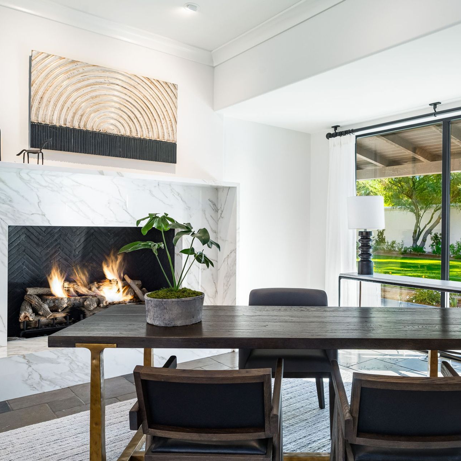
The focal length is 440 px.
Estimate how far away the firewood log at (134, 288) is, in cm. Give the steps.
Opposite edges: (125, 274), (144, 301)
True span ≈ 30.5 cm
Span in the image = sqrt((144 - 125)^2 + (301 - 274)^2) = 33 px
Depth = focal length * true span / span in the image = 440 * 30.5 / 33 = 406.7 cm
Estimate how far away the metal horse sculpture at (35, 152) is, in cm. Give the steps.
Opposite edges: (16, 155), (50, 142)
True span ≈ 24.9 cm
Span in the image = sqrt((50 - 16)^2 + (155 - 142)^2) = 36 px
Depth = focal length * true span / span in the image = 440 * 24.9 / 36 = 304.3 cm
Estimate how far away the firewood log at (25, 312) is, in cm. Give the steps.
Opposite edges: (25, 300), (25, 321)
True span ≈ 16.1 cm
Span in the image = 321 - 300 = 21 px
Depth = focal length * true span / span in the image = 440 * 16.1 / 21 = 337.3 cm
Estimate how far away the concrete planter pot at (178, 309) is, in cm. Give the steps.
Opposite edges: (145, 309), (202, 311)
True span ≈ 24.4 cm
Span in the image = sqrt((202 - 145)^2 + (311 - 309)^2) = 57 px
Depth = focal length * true span / span in the image = 440 * 24.4 / 57 = 188.4 cm
